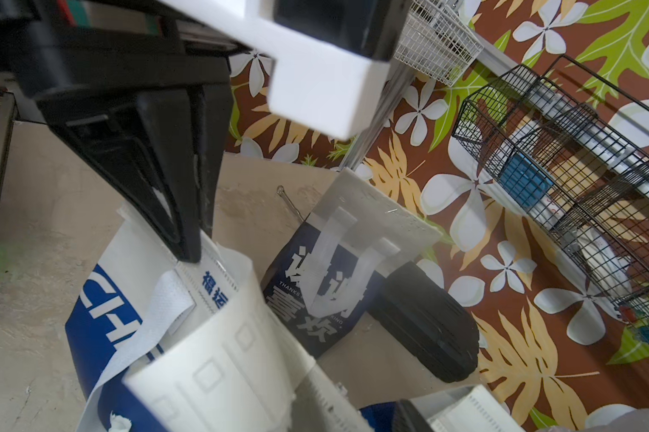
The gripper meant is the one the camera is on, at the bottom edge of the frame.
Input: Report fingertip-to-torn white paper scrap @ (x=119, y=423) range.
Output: 6.4 inches
